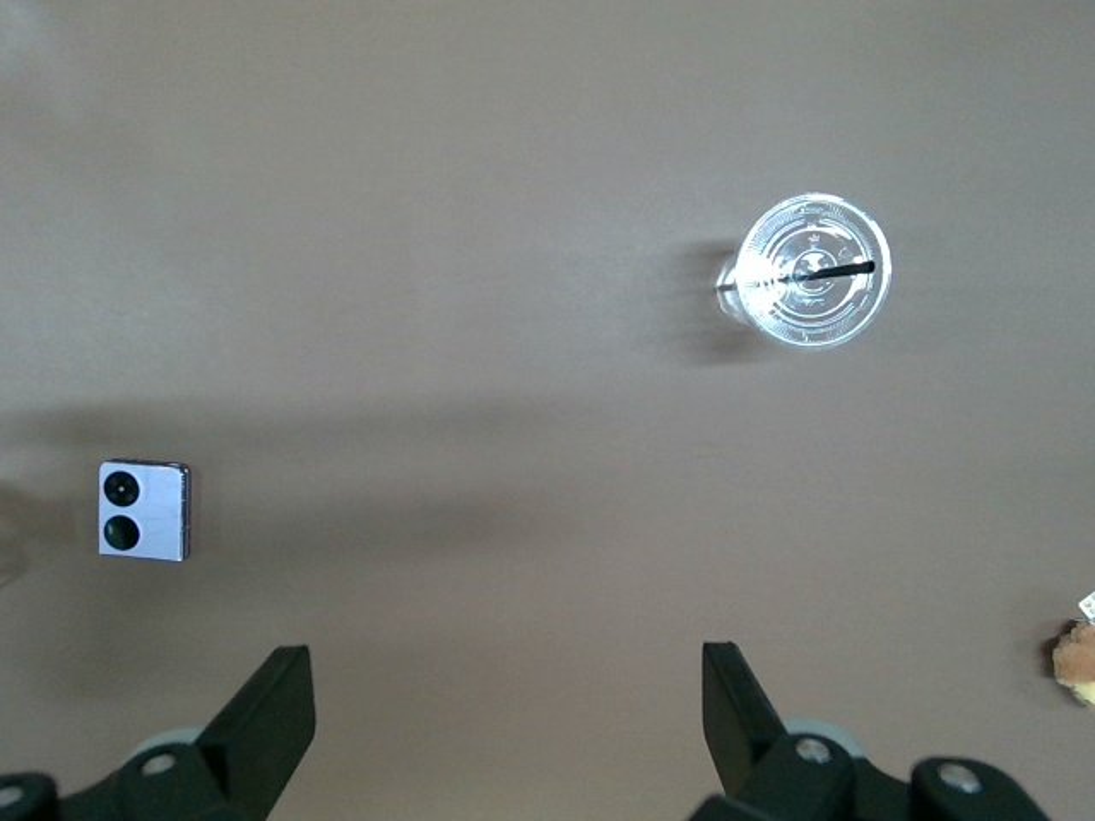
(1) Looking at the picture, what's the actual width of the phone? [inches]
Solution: The estimated width of the phone is 3.2 inches.
